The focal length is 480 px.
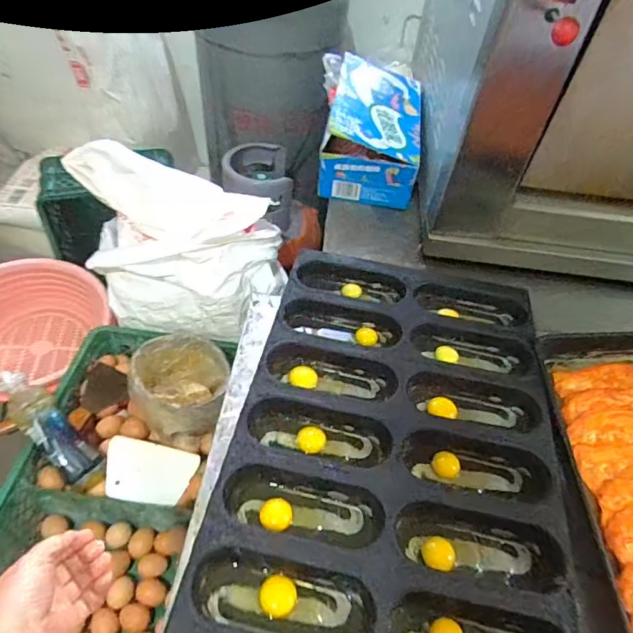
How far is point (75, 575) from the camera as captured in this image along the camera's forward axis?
18.14 inches

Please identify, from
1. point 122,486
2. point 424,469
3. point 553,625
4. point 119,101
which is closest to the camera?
point 553,625

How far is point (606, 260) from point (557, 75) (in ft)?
1.607

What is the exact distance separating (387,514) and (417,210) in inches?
27.69

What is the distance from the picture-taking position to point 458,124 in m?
0.778

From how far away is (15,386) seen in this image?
78.1 centimetres

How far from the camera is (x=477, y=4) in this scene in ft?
2.459

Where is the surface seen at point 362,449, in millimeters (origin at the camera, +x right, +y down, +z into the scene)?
(61, 176, 628)

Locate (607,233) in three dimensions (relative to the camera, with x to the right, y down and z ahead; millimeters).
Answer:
(591, -169, 967)

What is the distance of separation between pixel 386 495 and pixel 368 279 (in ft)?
1.263

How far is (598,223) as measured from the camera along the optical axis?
971 millimetres

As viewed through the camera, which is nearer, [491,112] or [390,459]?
[390,459]

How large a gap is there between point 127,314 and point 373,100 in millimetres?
725

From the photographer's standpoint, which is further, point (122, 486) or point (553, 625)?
point (122, 486)

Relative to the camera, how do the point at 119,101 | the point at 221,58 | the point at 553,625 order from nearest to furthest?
1. the point at 553,625
2. the point at 221,58
3. the point at 119,101

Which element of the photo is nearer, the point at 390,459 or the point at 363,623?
the point at 363,623

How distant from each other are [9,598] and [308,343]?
440 millimetres

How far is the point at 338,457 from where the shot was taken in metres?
0.618

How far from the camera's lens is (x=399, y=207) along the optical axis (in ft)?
3.403

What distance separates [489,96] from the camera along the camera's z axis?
2.342 feet

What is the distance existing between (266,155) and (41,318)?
716 mm

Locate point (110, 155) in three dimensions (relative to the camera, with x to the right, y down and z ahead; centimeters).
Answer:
(-36.3, -28.3, 83.6)

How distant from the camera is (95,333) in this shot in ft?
3.176
